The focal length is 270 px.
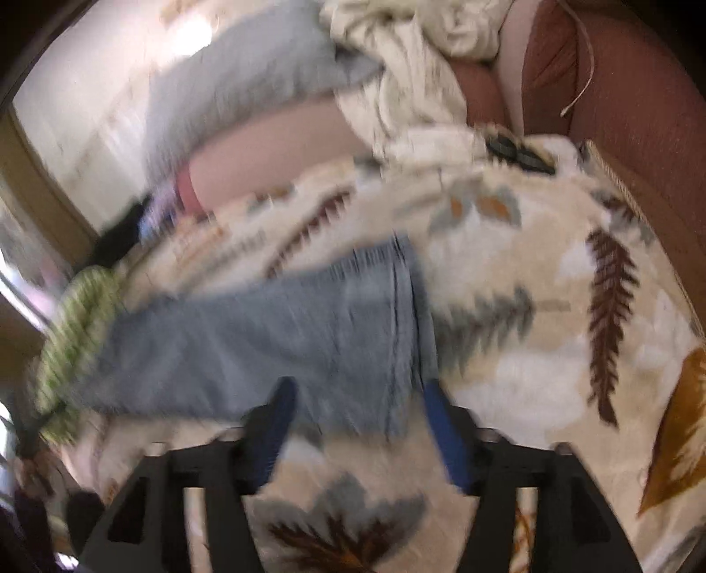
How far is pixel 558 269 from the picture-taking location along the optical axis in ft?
0.674

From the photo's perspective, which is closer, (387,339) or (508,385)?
(508,385)

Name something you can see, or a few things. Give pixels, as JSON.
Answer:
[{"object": "pants", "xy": [274, 335]}]

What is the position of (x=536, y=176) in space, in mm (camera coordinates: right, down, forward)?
(235, -177, 267)

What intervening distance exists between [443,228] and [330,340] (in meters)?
0.175

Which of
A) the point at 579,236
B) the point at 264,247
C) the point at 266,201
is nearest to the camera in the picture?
the point at 579,236

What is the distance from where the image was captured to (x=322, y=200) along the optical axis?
1.372ft

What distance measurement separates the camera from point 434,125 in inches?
13.32

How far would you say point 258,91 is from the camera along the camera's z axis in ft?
1.158

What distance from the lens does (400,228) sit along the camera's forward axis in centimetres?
31.1

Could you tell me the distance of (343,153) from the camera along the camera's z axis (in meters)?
0.445

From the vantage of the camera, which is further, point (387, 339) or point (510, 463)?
point (387, 339)

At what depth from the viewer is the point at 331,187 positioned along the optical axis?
436mm

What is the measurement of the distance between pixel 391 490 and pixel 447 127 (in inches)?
17.55

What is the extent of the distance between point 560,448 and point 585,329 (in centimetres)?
16.8

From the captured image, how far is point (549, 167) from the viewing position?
250mm

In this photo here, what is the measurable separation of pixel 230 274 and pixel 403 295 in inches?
11.20

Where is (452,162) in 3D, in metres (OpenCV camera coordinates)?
(0.133, -0.208, 0.324)
